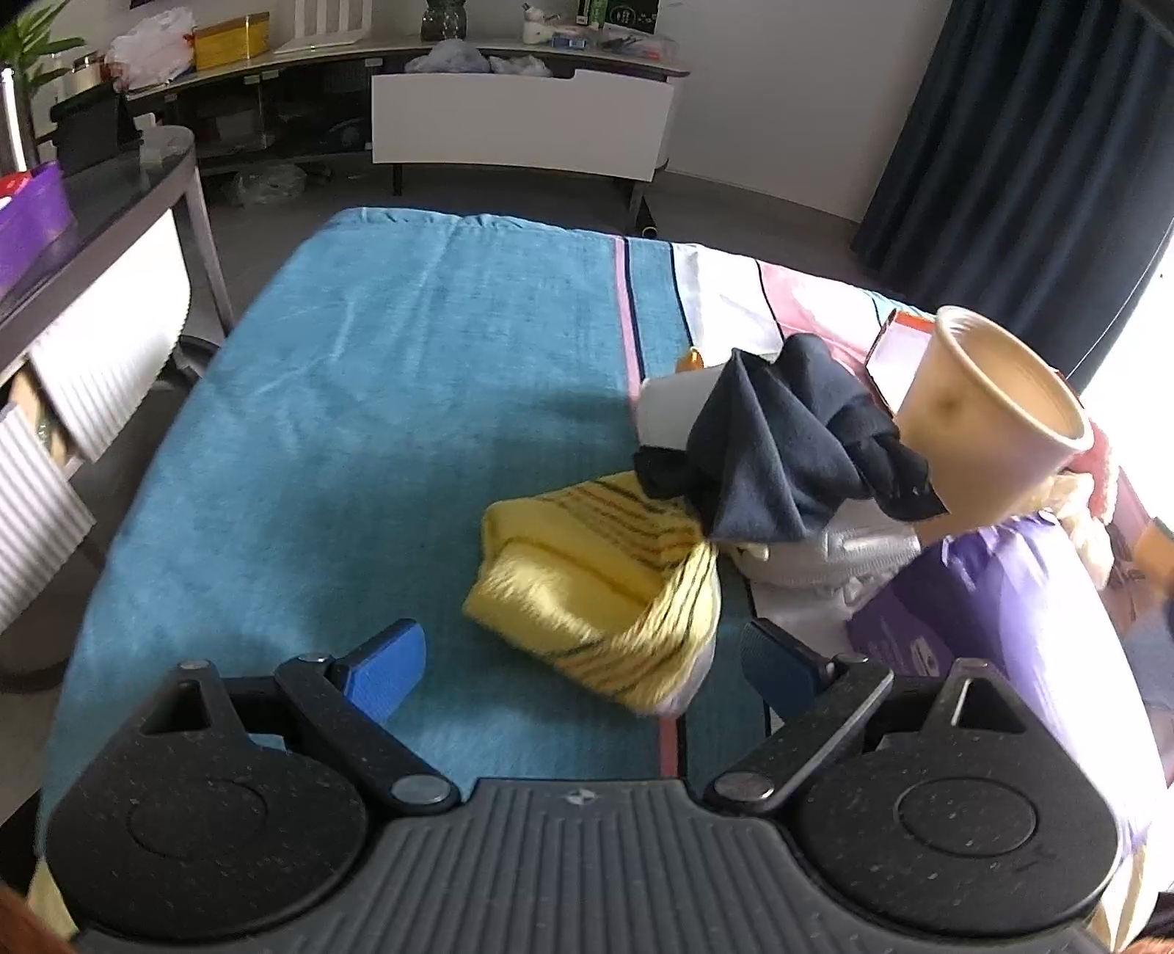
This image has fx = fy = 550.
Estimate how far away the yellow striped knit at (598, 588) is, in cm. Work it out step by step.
True size ≈ 6.0 cm
Opposite edges: (553, 666), (651, 497)
Size in pixels = √((651 − 553)² + (666 − 497)²) = 195 px
Distance from the camera = focal length × true size ÷ size in pixels = 550 × 6.0 ÷ 195 = 16.9 cm
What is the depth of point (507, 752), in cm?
16.2
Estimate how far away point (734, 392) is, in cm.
15.6
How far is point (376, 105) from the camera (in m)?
0.80
